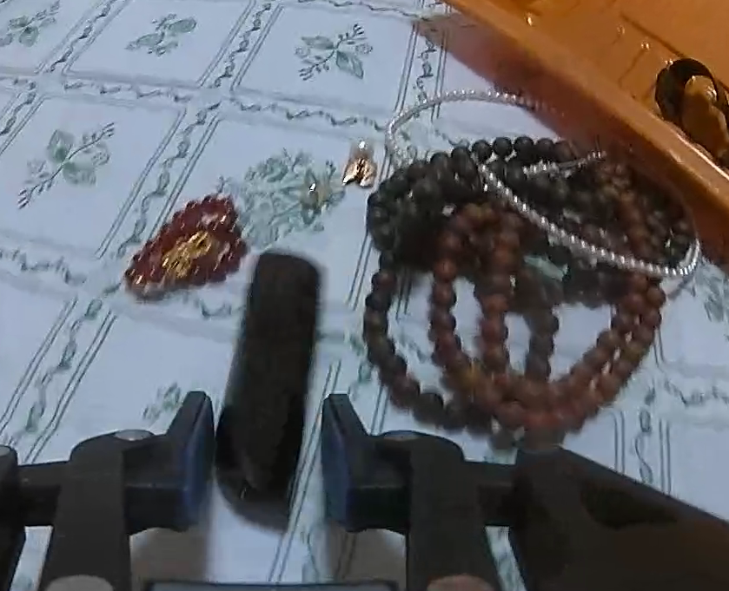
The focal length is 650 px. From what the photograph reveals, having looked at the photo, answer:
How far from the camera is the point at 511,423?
6.57 inches

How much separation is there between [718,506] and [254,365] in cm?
13.9

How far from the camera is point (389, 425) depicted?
17.4cm

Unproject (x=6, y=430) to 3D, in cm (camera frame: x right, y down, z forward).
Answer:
(-9.9, 4.0, 16.0)

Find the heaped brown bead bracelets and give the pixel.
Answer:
(514, 299)

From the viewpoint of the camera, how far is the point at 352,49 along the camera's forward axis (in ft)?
0.93

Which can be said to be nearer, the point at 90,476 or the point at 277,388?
the point at 90,476

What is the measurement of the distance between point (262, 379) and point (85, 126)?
155mm

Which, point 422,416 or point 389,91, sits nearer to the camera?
point 422,416

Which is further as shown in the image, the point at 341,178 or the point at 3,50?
the point at 3,50

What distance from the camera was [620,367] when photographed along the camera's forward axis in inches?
7.26

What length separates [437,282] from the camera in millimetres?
192

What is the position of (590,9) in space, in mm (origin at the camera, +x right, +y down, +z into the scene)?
(121, -144, 298)

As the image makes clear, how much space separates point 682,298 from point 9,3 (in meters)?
0.38

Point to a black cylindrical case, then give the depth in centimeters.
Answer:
(271, 369), 15.7 centimeters

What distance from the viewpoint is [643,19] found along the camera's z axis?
28.4 cm

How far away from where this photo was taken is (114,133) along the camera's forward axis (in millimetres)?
241

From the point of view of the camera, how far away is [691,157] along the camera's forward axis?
0.21m

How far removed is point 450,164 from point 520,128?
70mm
